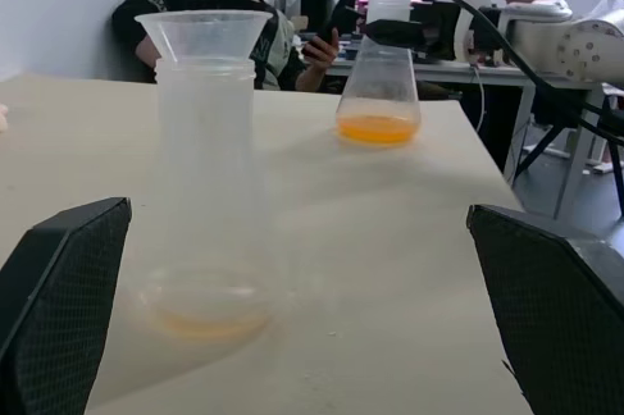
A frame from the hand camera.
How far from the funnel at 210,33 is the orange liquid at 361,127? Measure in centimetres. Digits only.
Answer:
33.0
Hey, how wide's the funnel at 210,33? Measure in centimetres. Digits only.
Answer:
1.8
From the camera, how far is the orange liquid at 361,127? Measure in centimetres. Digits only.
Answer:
50.4
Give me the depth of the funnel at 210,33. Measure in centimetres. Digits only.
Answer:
19.6
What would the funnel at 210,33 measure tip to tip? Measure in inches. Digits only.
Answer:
1.7
